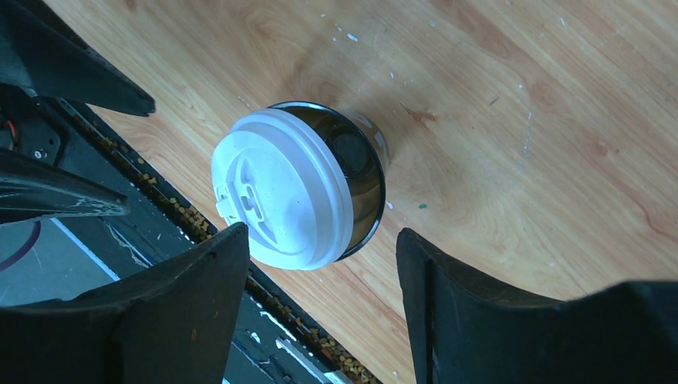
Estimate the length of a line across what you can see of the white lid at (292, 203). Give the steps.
Actual span ~ 8.3 cm
Opposite edges: (232, 128), (336, 259)
Span in the image = sqrt((336 - 232)**2 + (259 - 128)**2) = 167 px
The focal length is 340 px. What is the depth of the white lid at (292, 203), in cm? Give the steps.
Distance from the camera = focal length * actual span / span in the image = 340 * 8.3 / 167 = 16.9 cm
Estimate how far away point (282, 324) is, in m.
0.344
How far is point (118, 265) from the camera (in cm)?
38.6
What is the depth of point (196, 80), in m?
0.289
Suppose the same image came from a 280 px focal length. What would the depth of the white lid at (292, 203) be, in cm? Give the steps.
Distance from the camera = focal length * actual span / span in the image = 280 * 8.3 / 167 = 13.9 cm
